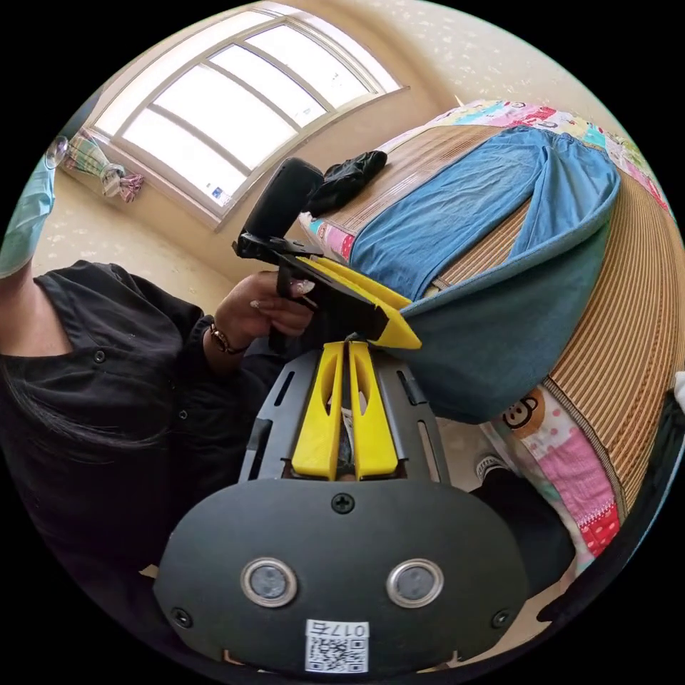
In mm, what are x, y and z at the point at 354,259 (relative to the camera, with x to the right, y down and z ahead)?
(26, -207, 433)

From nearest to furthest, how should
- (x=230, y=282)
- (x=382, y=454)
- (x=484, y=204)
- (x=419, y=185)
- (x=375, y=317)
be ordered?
(x=382, y=454), (x=375, y=317), (x=484, y=204), (x=419, y=185), (x=230, y=282)

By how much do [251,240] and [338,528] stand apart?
7.98 inches

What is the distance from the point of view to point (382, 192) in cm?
48.2

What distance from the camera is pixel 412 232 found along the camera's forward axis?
13.18 inches

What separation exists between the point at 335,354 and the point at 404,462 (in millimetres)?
64

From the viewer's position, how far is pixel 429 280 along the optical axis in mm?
279

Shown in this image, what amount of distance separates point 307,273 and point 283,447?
4.37 inches

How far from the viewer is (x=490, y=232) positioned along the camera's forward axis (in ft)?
0.793

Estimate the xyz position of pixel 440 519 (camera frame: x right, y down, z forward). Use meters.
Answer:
(0.026, 0.045, 0.038)

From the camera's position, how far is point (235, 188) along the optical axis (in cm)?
103.3

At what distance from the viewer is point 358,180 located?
20.02 inches

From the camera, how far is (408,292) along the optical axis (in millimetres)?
313

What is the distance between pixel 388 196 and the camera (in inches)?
17.69

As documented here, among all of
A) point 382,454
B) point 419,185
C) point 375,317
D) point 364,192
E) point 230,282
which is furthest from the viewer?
point 230,282

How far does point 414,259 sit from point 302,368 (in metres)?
0.303

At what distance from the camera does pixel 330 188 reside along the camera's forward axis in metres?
0.531

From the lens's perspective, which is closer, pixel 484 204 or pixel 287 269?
pixel 287 269

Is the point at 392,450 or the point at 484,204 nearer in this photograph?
the point at 392,450

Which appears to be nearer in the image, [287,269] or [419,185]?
[287,269]

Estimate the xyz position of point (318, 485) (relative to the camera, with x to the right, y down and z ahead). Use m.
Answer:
(-0.007, 0.037, 0.048)

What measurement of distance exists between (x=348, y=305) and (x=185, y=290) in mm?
1234

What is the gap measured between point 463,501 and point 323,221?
29.05 inches
